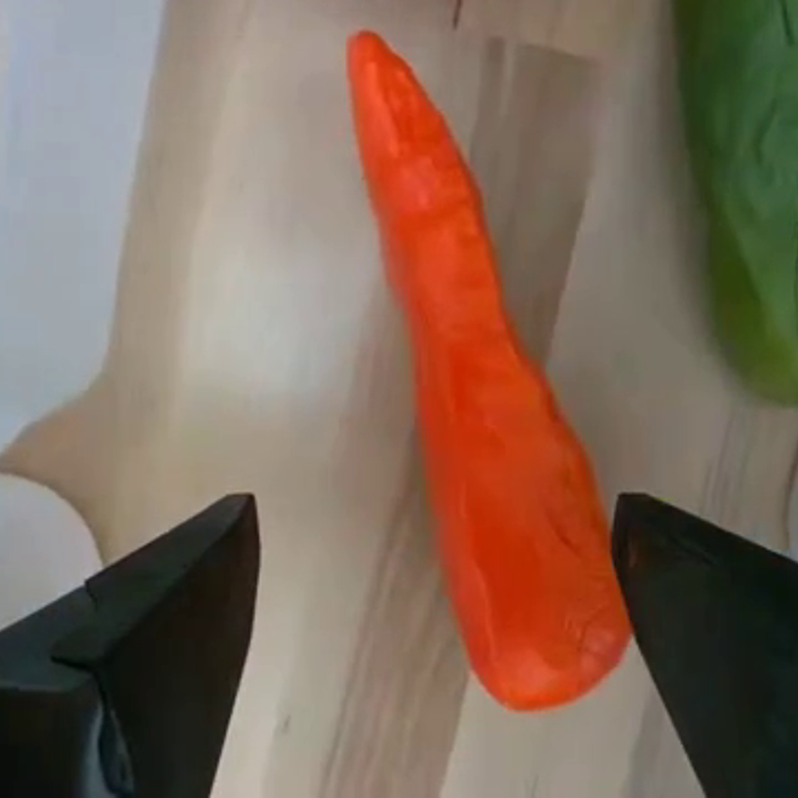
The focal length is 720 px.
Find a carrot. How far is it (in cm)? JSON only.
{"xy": [524, 530], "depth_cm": 13.8}
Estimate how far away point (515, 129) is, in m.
0.17
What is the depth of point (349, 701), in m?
0.18
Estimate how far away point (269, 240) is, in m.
0.17
